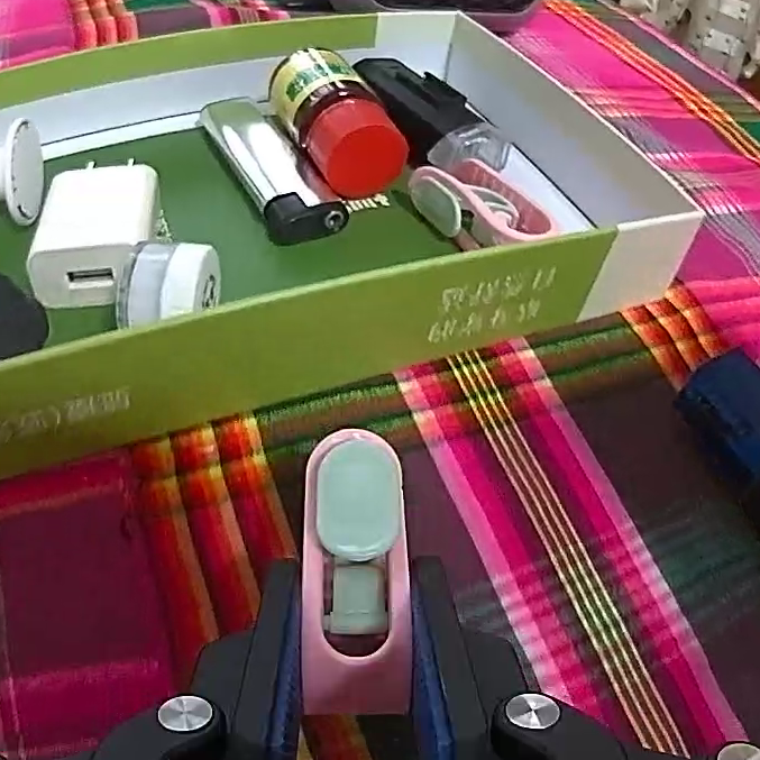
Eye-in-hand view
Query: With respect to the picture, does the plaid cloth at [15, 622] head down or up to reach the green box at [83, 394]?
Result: Up
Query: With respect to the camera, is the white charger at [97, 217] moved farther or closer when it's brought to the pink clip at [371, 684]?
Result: Closer
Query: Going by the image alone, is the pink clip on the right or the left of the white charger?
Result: Right
